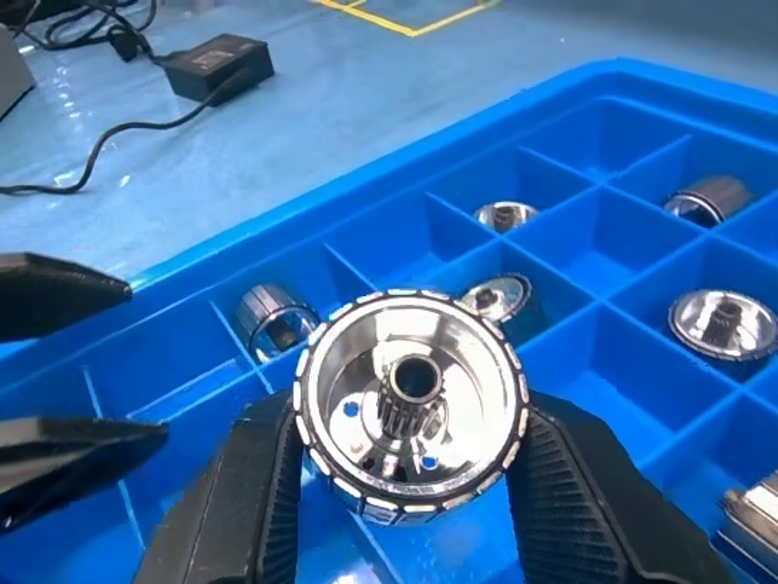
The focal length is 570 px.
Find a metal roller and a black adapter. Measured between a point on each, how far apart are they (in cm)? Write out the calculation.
Metal roller: at (409, 406), depth: about 8.8 cm
Black adapter: at (217, 64), depth: about 46.3 cm
Offset in the image plane: about 26.1 cm
Depth offset = 46.3 - 8.8 = 37.5 cm
Total distance = sqrt(offset in the image plane^2 + depth offset^2) = sqrt(26.1^2 + 37.5^2) = 45.7 cm
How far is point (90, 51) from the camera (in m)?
0.65
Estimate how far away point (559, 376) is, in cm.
20.3
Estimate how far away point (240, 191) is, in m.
0.38
